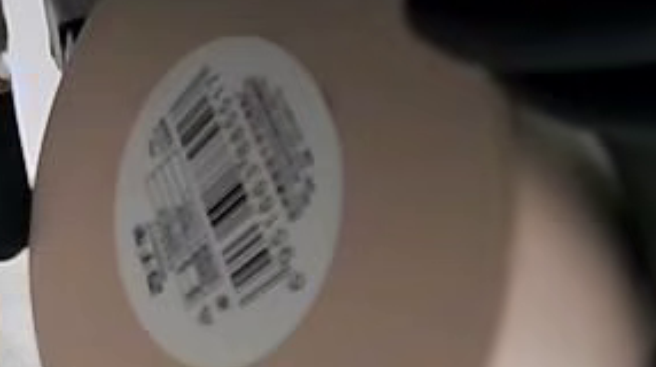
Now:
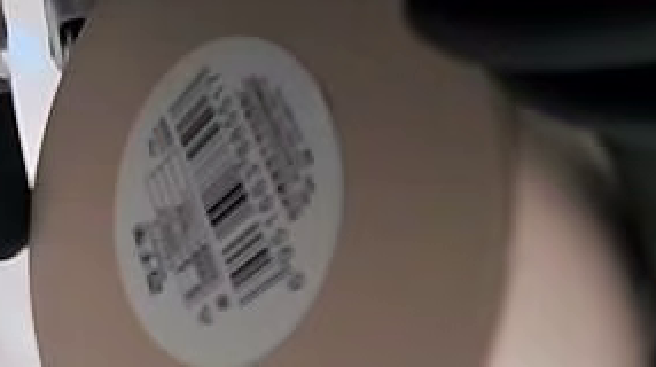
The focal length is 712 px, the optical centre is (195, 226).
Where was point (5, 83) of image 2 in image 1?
on the gripper
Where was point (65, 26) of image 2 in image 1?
on the gripper
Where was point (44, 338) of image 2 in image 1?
on the gripper
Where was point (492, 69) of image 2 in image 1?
on the gripper
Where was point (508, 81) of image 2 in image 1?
on the gripper
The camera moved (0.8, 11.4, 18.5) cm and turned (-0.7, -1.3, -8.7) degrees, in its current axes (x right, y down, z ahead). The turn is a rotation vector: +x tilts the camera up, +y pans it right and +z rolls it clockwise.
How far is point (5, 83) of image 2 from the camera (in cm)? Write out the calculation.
In image 1: it moves with the camera, so can't triangulate
Estimated depth ≈ 13.5 cm
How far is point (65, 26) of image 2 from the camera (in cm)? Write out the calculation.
In image 1: it moves with the camera, so can't triangulate
Estimated depth ≈ 14.6 cm
